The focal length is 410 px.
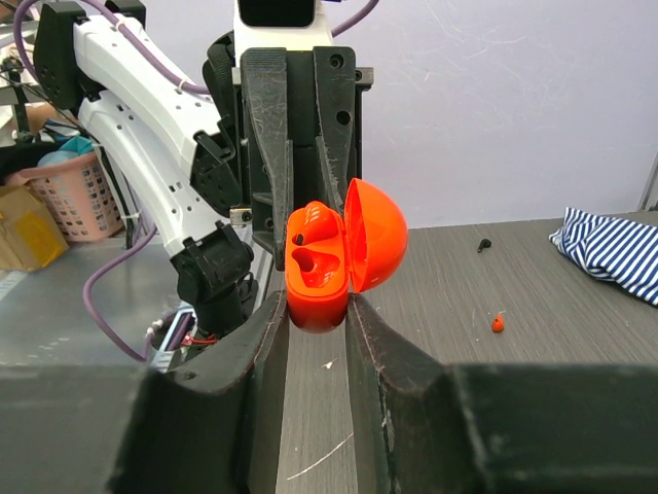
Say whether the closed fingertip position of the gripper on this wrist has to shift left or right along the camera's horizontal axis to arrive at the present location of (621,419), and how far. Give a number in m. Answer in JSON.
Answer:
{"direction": "right", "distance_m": 0.025}

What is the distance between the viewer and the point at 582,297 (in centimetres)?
54.7

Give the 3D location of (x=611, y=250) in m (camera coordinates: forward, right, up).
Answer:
(0.579, 0.417, 0.002)

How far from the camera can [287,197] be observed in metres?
0.174

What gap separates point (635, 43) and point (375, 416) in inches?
32.40

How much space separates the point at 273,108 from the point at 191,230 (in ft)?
0.974

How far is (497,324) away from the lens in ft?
1.670

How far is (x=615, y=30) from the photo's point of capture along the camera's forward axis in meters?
0.621

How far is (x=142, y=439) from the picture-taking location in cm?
3.8

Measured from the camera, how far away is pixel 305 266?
0.135 m

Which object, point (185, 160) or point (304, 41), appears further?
point (185, 160)

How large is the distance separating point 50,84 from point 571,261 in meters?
0.724

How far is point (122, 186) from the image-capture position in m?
0.763

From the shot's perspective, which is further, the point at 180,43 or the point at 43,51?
the point at 180,43

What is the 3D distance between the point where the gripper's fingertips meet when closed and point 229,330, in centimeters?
41.3

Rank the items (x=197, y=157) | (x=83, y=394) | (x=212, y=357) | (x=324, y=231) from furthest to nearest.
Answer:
(x=197, y=157) → (x=324, y=231) → (x=212, y=357) → (x=83, y=394)

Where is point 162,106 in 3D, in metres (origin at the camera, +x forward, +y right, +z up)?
(0.359, -0.144, 0.130)

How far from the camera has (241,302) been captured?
0.558 metres

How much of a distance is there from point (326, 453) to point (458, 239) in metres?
0.444

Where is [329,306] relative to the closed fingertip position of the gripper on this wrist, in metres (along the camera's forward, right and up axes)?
(-0.030, 0.004, 0.002)

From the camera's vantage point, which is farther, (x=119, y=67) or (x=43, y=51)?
(x=43, y=51)

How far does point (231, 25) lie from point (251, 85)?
1.702ft

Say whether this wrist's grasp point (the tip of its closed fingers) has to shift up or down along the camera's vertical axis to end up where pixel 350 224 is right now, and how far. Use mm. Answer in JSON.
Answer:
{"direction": "up", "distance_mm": 27}

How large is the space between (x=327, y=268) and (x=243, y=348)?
1.88 inches

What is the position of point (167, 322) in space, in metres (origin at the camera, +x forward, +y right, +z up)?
(0.591, -0.230, -0.104)

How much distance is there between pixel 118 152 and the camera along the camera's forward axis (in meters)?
0.448

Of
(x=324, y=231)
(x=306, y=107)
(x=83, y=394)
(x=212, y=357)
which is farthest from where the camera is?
(x=306, y=107)
